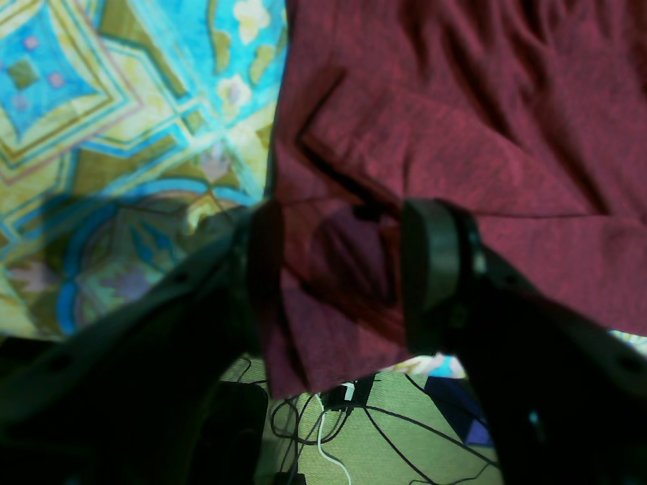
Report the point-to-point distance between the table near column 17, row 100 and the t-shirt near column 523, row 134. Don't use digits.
Nineteen centimetres

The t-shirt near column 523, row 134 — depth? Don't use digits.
Sixteen centimetres

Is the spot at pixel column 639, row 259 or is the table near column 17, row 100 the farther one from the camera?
The spot at pixel column 639, row 259

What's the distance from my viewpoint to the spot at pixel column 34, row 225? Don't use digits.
Thirteen centimetres

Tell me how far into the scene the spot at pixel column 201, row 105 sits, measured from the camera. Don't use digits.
Fourteen centimetres

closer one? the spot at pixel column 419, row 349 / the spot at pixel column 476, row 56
The spot at pixel column 419, row 349

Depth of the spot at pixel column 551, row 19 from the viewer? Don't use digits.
Fifteen centimetres

